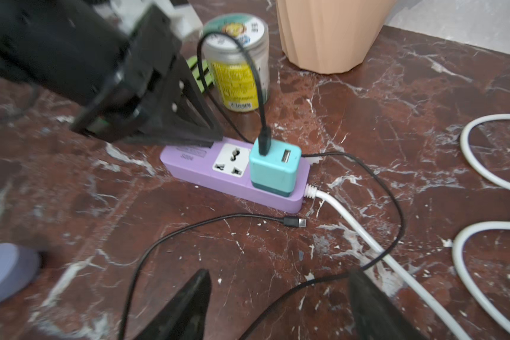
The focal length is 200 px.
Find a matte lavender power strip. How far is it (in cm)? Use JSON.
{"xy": [188, 161], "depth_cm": 21.2}
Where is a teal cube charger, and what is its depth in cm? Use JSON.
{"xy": [273, 168], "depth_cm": 15.7}
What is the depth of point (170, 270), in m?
0.187
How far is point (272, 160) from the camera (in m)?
0.157
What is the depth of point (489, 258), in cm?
19.1
